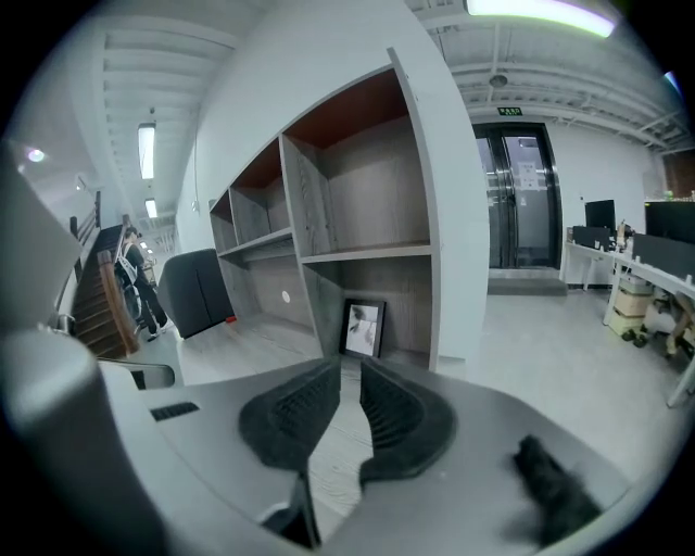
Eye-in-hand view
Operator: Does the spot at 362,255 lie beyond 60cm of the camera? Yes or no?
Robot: No.
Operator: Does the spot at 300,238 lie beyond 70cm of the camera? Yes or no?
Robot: No.
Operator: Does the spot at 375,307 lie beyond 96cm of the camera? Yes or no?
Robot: No.
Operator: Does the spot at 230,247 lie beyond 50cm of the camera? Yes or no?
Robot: Yes.
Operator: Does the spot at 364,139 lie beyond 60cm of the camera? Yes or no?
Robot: No.
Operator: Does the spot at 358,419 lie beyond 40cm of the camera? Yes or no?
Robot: No.
